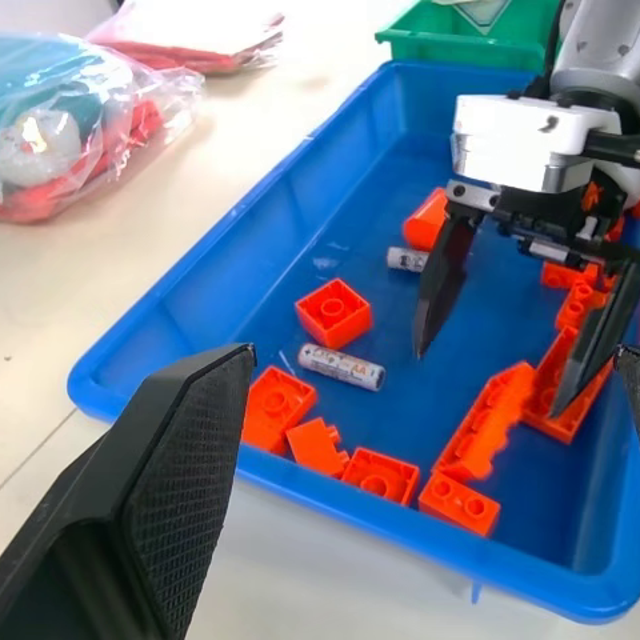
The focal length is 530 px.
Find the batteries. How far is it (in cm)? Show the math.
Location: (342, 367)
Edge pixels: (298, 352), (382, 380)
Span in the image = sqrt((382 - 298)^2 + (380 - 352)^2) = 89 px
Real span ≈ 4.7 cm
Depth = focal length * real span / span in the image = 530 * 4.7 / 89 = 28.0 cm
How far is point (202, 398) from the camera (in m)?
0.08
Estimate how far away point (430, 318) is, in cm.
26.6
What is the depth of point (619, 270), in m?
0.22
